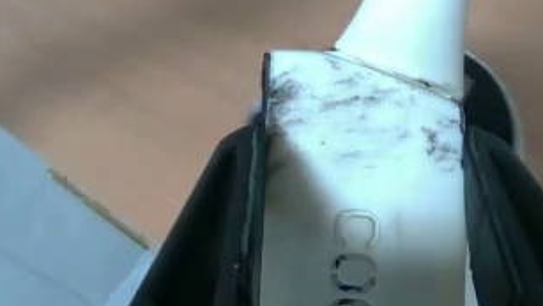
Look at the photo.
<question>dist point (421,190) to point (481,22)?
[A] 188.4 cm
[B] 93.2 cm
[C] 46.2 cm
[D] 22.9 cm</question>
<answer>[C] 46.2 cm</answer>
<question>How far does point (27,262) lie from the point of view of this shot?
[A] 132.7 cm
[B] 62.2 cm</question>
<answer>[A] 132.7 cm</answer>
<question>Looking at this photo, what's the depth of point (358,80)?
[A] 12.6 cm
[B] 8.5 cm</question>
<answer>[A] 12.6 cm</answer>
